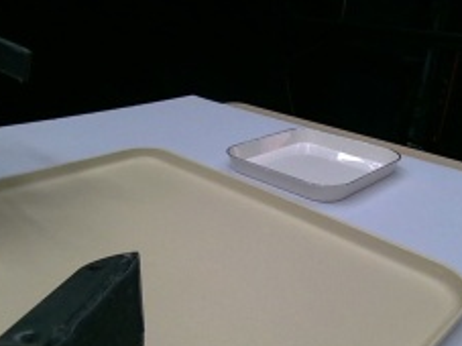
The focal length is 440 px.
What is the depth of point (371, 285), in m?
0.294
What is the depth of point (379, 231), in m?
0.371
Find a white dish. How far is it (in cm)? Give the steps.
Pixel: (314, 163)
Endpoints: (234, 144), (378, 180)
Span in pixels = √((378 − 234)² + (180 − 144)²) = 148 px
Physical span ≈ 16.4 cm
Distance = focal length × physical span / span in pixels = 440 × 16.4 / 148 = 48.8 cm
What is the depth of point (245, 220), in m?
0.368
